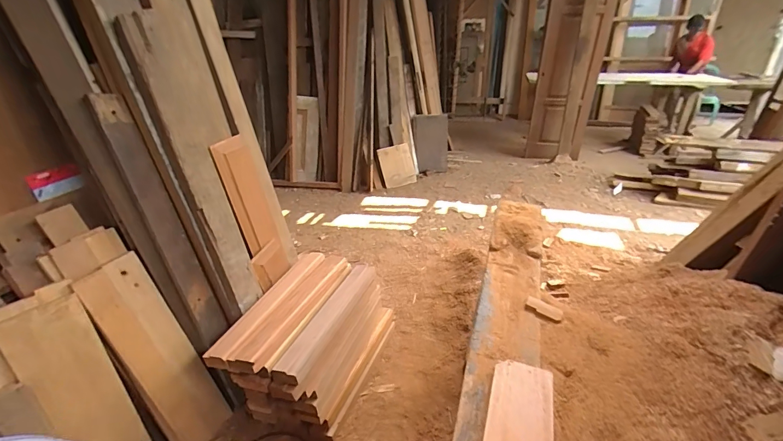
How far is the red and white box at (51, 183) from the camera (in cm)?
130.0
